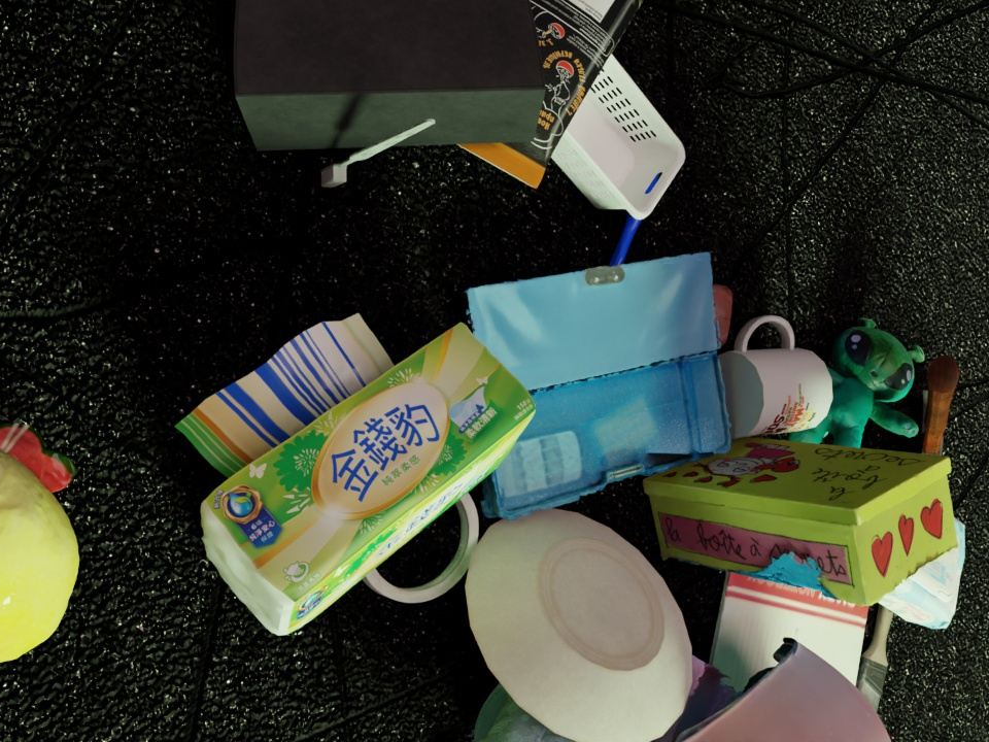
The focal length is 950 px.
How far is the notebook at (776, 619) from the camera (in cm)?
89.5
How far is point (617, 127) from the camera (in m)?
0.713
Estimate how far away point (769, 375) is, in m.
0.796
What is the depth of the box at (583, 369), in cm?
73.8
